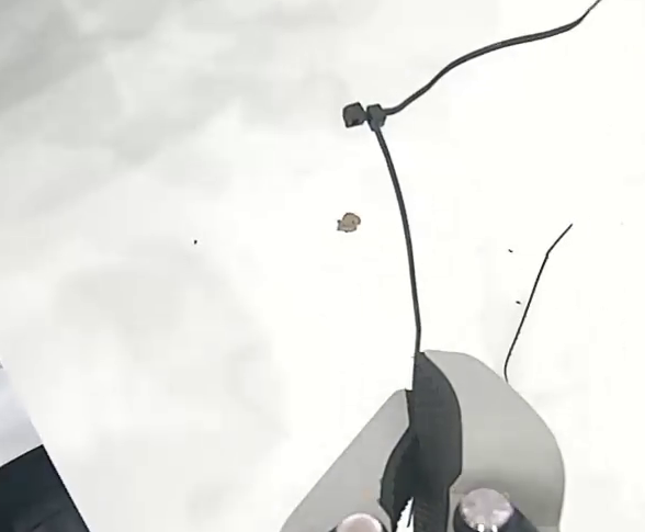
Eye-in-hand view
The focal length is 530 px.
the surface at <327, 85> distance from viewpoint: 346 millimeters
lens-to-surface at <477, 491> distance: 74 millimeters
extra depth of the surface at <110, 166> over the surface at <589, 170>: 100 millimeters
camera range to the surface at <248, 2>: 377 millimeters
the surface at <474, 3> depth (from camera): 326 millimeters
